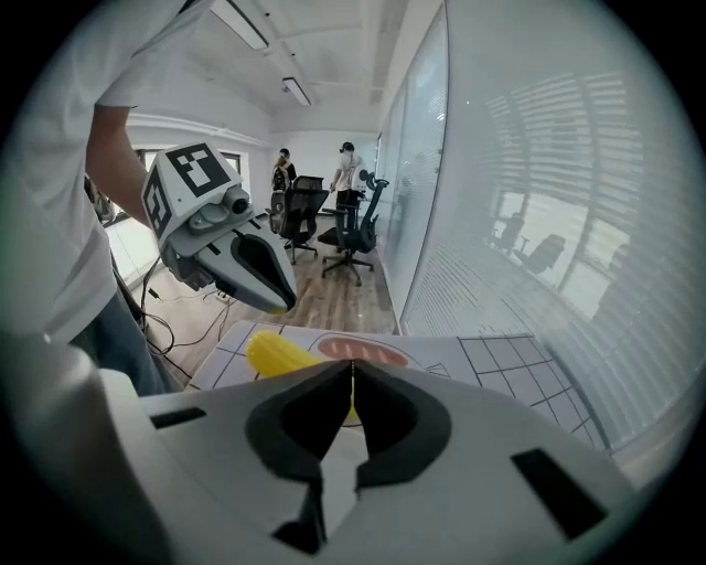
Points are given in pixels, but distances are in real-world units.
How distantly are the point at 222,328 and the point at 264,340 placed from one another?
4.023 ft

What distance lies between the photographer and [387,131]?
2218 mm

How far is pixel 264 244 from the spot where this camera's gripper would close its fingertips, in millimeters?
151

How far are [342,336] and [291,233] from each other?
172.3 cm

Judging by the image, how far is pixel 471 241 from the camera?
0.517 meters

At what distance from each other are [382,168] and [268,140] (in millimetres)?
3054

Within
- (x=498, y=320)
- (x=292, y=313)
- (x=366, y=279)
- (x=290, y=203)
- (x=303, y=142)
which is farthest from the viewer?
(x=303, y=142)

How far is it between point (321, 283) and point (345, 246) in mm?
441

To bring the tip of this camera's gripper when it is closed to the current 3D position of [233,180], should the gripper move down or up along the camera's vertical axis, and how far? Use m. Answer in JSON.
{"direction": "up", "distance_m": 0.155}

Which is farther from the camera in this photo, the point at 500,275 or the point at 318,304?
the point at 318,304

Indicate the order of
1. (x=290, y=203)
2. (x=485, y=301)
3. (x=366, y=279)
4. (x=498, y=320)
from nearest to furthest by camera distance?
1. (x=498, y=320)
2. (x=485, y=301)
3. (x=290, y=203)
4. (x=366, y=279)

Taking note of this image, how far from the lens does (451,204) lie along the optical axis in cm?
63.8

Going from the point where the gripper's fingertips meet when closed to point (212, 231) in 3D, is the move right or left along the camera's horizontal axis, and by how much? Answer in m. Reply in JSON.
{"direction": "left", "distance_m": 0.125}

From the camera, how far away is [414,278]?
1060 mm

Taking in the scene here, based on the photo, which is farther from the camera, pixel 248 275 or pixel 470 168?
pixel 470 168

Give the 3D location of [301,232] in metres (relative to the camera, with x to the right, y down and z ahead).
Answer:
(-0.579, -0.543, 1.824)

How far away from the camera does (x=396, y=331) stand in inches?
47.82

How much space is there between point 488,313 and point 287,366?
55.2cm

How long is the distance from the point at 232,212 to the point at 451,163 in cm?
87.6

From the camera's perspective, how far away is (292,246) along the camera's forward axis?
192.1 cm

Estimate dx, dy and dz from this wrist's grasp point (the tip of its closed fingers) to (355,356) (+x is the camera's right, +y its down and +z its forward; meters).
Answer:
(0.012, 0.054, 0.112)

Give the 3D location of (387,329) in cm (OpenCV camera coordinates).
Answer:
(27.0, 38.0, 122.6)

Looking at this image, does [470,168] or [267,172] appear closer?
[470,168]

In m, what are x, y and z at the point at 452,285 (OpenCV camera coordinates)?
(0.419, 0.023, 0.632)

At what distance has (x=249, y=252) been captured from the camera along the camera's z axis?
0.589 ft

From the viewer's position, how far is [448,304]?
0.652m

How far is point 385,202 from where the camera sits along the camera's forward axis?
2110mm
